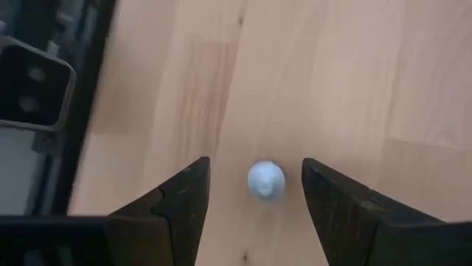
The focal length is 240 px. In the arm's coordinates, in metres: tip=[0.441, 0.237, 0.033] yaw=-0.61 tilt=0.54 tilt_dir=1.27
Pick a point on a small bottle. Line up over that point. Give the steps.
Small bottle: pixel (266, 177)
Going straight down, the gripper lands at: (262, 174)
Gap right in the picture ≈ 0.002 m
Gap up in the picture ≈ -0.001 m
Picture right, in the arm's axes = (cos(yaw), sin(yaw)) = (cos(-0.61), sin(-0.61)) = (0.820, -0.573)
Picture up, in the arm's axes = (-sin(yaw), cos(yaw)) = (0.573, 0.820)
Move = gap right × picture right + gap up × picture up = 0.002 × (0.820, -0.573) + (-0.001) × (0.573, 0.820) = (0.001, -0.002) m
Goal = tip + move = (0.441, 0.237) + (0.001, -0.002) = (0.442, 0.235) m
Length of the move = √(0.001² + (-0.002)²) = 0.002 m
Lined up to begin with (within 0.02 m)? 0.002 < 0.02, so yes
